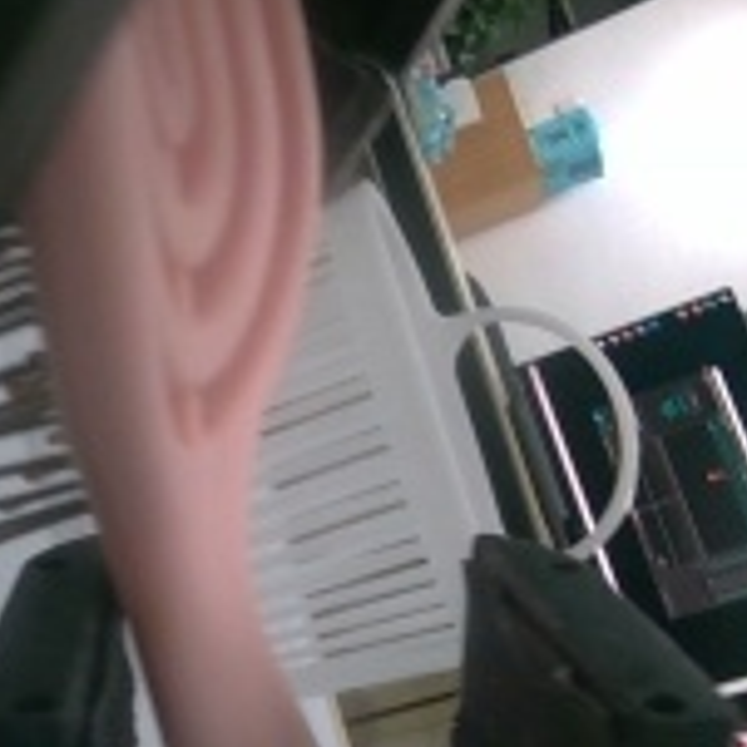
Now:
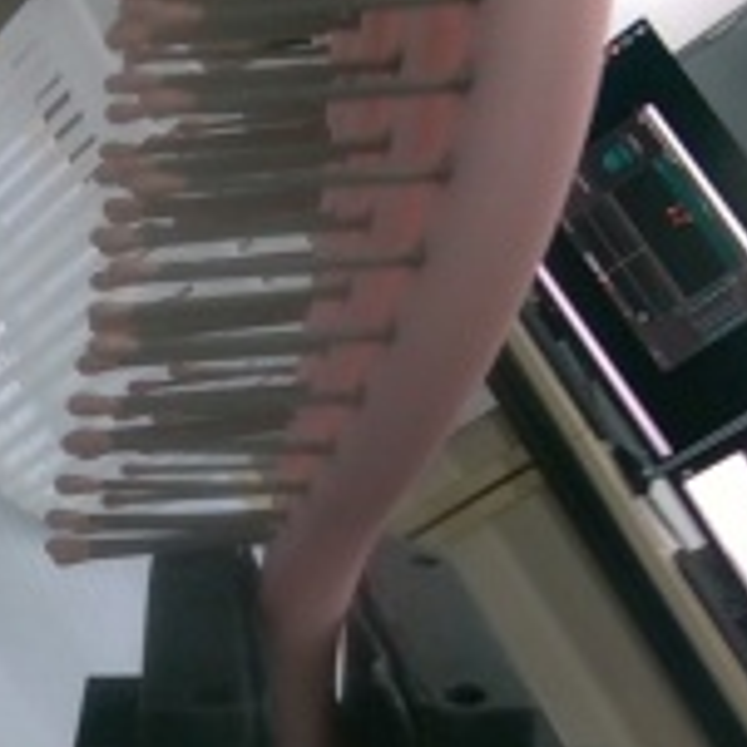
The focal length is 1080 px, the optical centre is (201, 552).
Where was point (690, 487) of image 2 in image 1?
hidden
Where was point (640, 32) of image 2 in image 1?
[724, 299]
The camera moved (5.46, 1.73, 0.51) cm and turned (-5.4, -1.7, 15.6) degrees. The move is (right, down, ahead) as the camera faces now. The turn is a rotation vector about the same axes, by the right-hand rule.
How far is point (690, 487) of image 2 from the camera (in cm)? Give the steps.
In image 1: hidden, so can't triangulate
Estimated depth ≈ 167.2 cm
